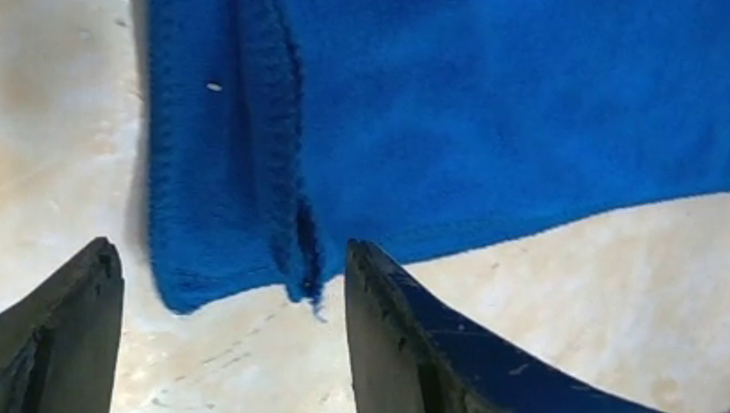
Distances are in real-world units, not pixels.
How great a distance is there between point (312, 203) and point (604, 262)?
177 mm

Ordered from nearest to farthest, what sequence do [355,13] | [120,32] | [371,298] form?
[371,298], [120,32], [355,13]

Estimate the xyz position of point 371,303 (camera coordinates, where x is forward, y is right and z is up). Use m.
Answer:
(0.122, 0.000, -0.015)

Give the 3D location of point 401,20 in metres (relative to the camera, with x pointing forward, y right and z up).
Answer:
(0.202, 0.009, 0.048)

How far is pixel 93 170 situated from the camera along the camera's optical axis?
7.24 inches

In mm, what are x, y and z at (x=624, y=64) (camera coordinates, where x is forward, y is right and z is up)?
(272, 85, 48)

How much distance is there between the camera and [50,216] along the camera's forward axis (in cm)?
18.2

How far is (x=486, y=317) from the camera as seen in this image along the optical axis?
0.318 metres

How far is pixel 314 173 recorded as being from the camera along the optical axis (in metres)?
0.212

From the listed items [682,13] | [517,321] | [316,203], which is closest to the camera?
[316,203]

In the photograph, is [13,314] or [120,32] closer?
[13,314]

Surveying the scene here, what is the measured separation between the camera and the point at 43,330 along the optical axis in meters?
0.092

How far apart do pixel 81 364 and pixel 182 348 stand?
0.130 m

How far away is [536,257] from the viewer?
318 millimetres

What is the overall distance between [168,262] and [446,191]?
92 millimetres

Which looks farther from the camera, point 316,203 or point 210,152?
point 316,203

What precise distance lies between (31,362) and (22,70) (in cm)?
10.0

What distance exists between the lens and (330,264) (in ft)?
0.768

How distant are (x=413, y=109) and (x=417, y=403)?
0.449 ft

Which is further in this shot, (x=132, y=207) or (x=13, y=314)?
(x=132, y=207)

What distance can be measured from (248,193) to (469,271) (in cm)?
11.7

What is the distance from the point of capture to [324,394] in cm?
28.0

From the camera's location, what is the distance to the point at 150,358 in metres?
0.224
